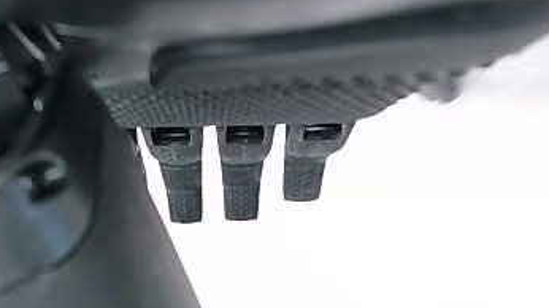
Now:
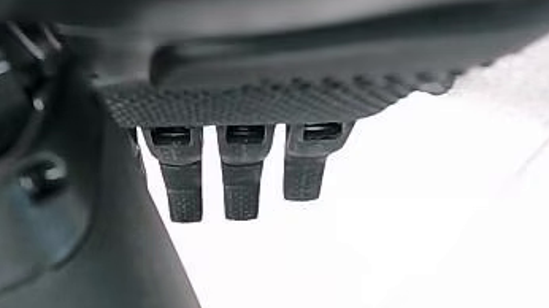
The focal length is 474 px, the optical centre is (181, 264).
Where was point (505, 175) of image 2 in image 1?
[529, 172]
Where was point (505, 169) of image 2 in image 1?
[528, 165]
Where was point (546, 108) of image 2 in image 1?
out of view
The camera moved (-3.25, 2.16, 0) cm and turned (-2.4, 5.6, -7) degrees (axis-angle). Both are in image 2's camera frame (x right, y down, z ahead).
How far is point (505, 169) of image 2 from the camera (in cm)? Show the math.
Same point in image 1: (528, 165)
Lens distortion: small
With the camera's turn undone = (528, 165) rotated by (2.4, -5.6, 7) degrees = (474, 189)
Disparity in x = 474 − 505 = -31 px
Pixels from centre = 474 − 181 = 293 px
Depth = (focal length × move right − pixels from centre × move ahead) / disparity = (474 × (-3.25) − 293 × 0) / (-31) = (-1540.5 − 0) / (-31) = -1540.5 / (-31) = 49.7 cm
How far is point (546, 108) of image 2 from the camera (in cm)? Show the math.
Same point in image 1: out of view, so can't triangulate
Depth ≈ 47.3 cm
